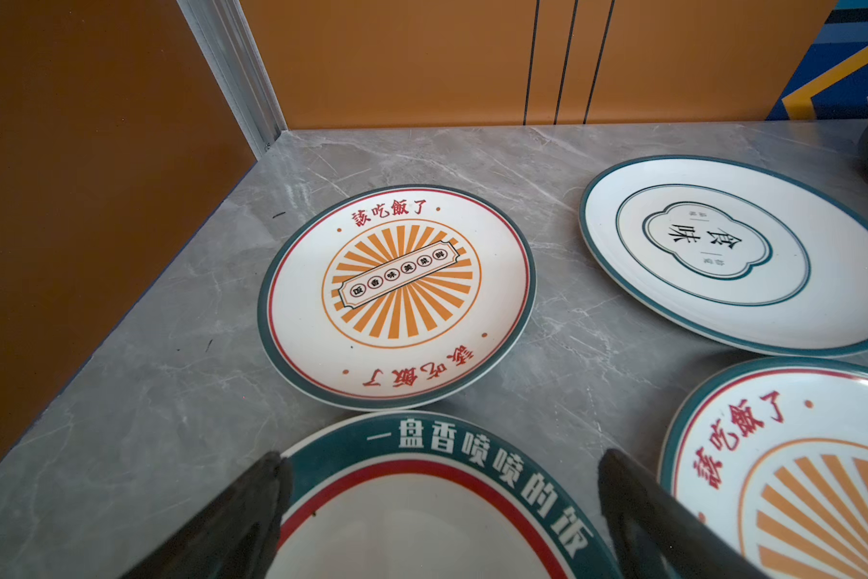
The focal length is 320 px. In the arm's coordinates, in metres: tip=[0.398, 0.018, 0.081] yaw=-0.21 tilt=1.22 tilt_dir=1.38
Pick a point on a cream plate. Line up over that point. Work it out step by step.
Cream plate: pixel (739, 252)
Going straight down, the gripper lands at: (448, 520)
Error right in the picture ≈ 0.205 m
Error up in the picture ≈ 0.139 m
Picture right, in the arm's axes = (cos(yaw), sin(yaw)) = (cos(-0.21), sin(-0.21)) = (0.978, -0.208)
Picture up, in the arm's axes = (-sin(yaw), cos(yaw)) = (0.208, 0.978)
Move = error right × picture right + error up × picture up = 0.205 × (0.978, -0.208) + 0.139 × (0.208, 0.978) = (0.229, 0.093) m
Goal = tip + move = (0.398, 0.018) + (0.229, 0.093) = (0.627, 0.111) m
Distance to move = √(0.229² + 0.093²) = 0.247 m
Lined up to begin with (within 0.02 m)? 0.247 ≥ 0.02, so no
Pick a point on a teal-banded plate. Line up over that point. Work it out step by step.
Teal-banded plate: pixel (417, 497)
Going straight down, the gripper lands at: (448, 520)
Error right in the picture ≈ -0.014 m
Error up in the picture ≈ 0.009 m
Picture right, in the arm's axes = (cos(yaw), sin(yaw)) = (cos(-0.21), sin(-0.21)) = (0.978, -0.208)
Picture up, in the arm's axes = (-sin(yaw), cos(yaw)) = (0.208, 0.978)
Move = error right × picture right + error up × picture up = -0.014 × (0.978, -0.208) + 0.009 × (0.208, 0.978) = (-0.012, 0.012) m
Goal = tip + move = (0.398, 0.018) + (-0.012, 0.012) = (0.386, 0.030) m
Distance to move = √((-0.012)² + 0.012²) = 0.017 m
Lined up to begin with (within 0.02 m)? 0.017 < 0.02, so yes
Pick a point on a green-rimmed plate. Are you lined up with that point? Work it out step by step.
Green-rimmed plate: pixel (398, 296)
Going straight down, the gripper lands at: (448, 520)
Error right in the picture ≈ -0.032 m
Error up in the picture ≈ 0.120 m
Picture right, in the arm's axes = (cos(yaw), sin(yaw)) = (cos(-0.21), sin(-0.21)) = (0.978, -0.208)
Picture up, in the arm's axes = (-sin(yaw), cos(yaw)) = (0.208, 0.978)
Move = error right × picture right + error up × picture up = -0.032 × (0.978, -0.208) + 0.120 × (0.208, 0.978) = (-0.006, 0.124) m
Goal = tip + move = (0.398, 0.018) + (-0.006, 0.124) = (0.392, 0.142) m
Distance to move = √((-0.006)² + 0.124²) = 0.124 m
Lined up (within 0.02 m)? 0.124 ≥ 0.02, so no
